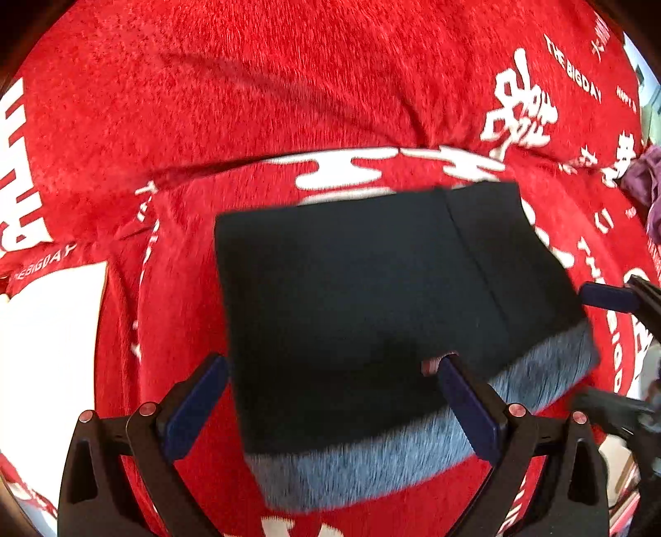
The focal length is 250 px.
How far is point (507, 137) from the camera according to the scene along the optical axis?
0.935 ft

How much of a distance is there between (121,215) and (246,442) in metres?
0.34

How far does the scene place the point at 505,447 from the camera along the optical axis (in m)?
0.05

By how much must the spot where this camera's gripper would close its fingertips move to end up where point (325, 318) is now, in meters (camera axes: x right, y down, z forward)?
(-0.004, -0.015, 0.007)

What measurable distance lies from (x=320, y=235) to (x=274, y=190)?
14.4cm

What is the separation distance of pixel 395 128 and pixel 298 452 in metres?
0.34

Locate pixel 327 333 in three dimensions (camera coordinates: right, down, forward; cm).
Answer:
(-0.3, 2.8, 13.3)

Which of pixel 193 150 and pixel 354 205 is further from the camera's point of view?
pixel 193 150

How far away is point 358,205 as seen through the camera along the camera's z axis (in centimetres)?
17.7

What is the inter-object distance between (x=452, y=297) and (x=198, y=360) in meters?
0.20

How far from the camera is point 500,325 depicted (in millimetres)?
133

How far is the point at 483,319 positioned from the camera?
0.14 metres

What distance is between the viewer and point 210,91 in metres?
0.18

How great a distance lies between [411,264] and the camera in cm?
15.4

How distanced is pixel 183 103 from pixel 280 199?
162 millimetres

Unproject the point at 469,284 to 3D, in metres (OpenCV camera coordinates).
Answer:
(0.088, 0.002, 0.147)

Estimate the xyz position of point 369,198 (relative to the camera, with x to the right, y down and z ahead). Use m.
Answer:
(0.028, -0.062, 0.181)

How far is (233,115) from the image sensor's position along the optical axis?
21.4cm

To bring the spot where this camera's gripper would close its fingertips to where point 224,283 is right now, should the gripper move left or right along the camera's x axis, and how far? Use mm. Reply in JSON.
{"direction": "left", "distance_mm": 67}

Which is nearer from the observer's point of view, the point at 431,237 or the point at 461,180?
the point at 431,237

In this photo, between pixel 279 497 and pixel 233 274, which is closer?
pixel 279 497

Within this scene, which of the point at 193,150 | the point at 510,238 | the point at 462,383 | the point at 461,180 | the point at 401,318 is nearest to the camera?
the point at 462,383

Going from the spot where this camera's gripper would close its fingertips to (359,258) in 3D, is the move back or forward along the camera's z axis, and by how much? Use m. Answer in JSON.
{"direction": "forward", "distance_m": 0.026}

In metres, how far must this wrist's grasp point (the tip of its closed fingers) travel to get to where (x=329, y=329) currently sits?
0.009

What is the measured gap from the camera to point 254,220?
0.17m

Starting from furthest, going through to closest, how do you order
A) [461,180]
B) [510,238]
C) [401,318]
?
[461,180], [510,238], [401,318]

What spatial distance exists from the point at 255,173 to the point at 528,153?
48.1 cm
